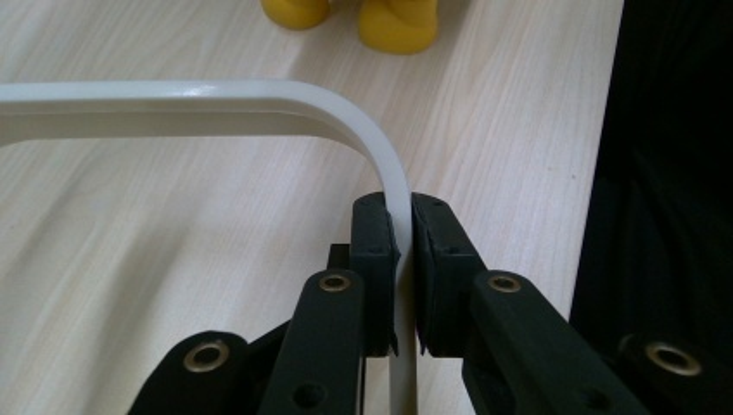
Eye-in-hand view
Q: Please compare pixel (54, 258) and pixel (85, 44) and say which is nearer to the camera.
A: pixel (54, 258)
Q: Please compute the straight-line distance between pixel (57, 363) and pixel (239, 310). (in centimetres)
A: 8.7 cm
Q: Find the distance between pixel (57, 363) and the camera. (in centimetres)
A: 17.1 cm
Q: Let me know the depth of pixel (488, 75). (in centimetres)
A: 20.4 cm
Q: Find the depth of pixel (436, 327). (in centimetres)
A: 7.9 cm
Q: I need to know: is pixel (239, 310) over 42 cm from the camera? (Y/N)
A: N
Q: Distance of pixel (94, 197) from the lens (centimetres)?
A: 20.1 cm
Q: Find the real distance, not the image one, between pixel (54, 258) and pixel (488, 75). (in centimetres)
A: 24.7 cm
